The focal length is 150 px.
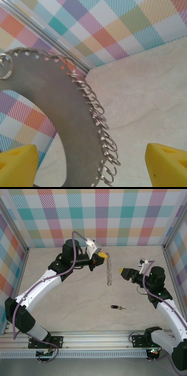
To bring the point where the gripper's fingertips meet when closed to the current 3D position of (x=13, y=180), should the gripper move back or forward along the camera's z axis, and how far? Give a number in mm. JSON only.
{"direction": "back", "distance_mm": 27}

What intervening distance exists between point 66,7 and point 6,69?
1.960 feet

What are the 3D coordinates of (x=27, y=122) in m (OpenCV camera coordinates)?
(-0.336, 0.147, 0.770)

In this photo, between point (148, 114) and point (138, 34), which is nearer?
point (148, 114)

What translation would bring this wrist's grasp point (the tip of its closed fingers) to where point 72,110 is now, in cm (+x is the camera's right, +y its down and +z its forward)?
(-2.1, -1.7, 7.1)

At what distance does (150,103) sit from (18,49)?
398 millimetres

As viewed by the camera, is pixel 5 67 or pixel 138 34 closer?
pixel 5 67

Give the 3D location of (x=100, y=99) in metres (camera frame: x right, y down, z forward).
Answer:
(0.031, 0.026, 0.664)

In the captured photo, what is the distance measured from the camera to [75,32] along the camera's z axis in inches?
29.06

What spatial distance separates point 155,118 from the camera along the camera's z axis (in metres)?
0.412

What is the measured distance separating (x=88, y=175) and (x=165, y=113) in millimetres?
306

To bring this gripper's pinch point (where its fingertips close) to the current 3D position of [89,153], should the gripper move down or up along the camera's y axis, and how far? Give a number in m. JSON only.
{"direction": "down", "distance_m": 0.031}

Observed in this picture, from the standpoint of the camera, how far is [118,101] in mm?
569

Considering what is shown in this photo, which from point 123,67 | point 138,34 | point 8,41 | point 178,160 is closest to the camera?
point 178,160

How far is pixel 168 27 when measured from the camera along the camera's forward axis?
0.522 metres

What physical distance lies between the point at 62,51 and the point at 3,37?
1.012 ft

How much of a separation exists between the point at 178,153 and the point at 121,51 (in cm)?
68.6

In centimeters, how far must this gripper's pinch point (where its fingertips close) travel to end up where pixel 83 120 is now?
7.7

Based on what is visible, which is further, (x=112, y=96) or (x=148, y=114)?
(x=112, y=96)

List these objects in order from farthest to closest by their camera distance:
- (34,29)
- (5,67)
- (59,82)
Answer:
(34,29), (59,82), (5,67)

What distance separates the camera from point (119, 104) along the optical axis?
1.828 ft

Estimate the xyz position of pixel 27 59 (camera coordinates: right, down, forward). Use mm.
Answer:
(-63, -32, 144)

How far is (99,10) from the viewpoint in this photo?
1.893 ft

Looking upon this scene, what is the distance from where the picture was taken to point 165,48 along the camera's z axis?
54.2 centimetres

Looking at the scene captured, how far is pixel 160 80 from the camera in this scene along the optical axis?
47.4cm

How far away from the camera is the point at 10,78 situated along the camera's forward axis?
0.449 ft

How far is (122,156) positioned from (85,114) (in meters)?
0.304
